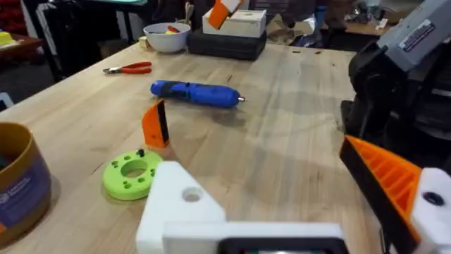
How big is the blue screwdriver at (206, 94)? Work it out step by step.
Physical size ≈ 21.8 cm
Edge pixels: (150, 89), (245, 99)
Apparent size = √((245 − 150)² + (99 − 89)²) = 96 px
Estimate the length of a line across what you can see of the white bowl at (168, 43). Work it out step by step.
Physical size ≈ 12.4 cm
Edge pixels: (146, 37), (186, 37)
Apparent size = 186 − 146 = 40 px
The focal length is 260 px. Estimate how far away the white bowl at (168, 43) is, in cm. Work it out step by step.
Depth = focal length × physical size ÷ apparent size = 260 × 12.4 ÷ 40 = 80.6 cm
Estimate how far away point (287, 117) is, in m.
0.531
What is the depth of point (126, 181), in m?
0.357
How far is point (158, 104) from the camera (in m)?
0.410
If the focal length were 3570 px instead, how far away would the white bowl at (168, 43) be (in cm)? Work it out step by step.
Depth = focal length × physical size ÷ apparent size = 3570 × 12.4 ÷ 40 = 1106.7 cm
